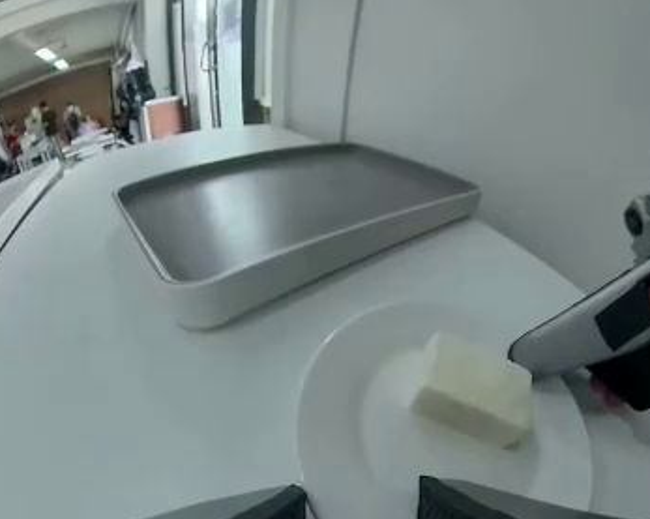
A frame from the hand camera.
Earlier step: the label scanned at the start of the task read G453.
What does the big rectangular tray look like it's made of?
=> It seems to be made of metal with a dull grey finish.
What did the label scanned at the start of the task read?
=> The label read G453.
how far away is the pale cream block near (474, 390) from the camera in this shot
Measure in inches. Roughly is fine. Just the number.
=> 4
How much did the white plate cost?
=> Can't tell from the photo.
Tell me which of the spot at pixel (444, 471) and the spot at pixel (555, 128) is more distant from the lens.
=> spot at pixel (555, 128)
Is the distance from the camera to the spot at pixel (446, 235) smaller than the distance from the camera to the spot at pixel (208, 355)?
=> Nope
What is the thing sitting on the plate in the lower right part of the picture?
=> It is a pale, cream-coloured block with flat sides.
